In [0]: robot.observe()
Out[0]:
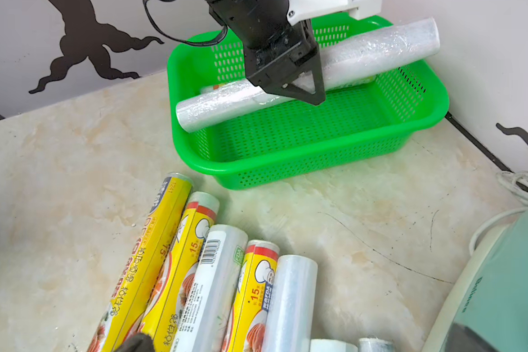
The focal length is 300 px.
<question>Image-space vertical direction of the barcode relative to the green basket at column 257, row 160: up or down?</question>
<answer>Down.</answer>
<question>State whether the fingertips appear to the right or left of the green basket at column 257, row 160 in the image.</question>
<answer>Right.</answer>
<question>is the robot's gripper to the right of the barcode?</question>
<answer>Yes.</answer>
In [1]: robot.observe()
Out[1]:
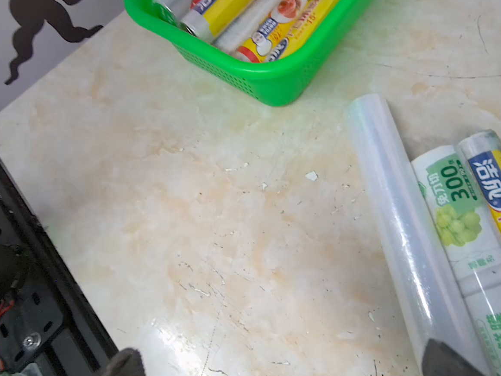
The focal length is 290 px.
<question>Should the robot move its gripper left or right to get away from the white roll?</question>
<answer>Left.</answer>
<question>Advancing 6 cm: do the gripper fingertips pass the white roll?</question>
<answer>No.</answer>
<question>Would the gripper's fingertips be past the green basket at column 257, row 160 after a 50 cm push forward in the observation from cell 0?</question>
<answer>Yes.</answer>
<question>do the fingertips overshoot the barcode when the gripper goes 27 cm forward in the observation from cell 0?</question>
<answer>Yes.</answer>
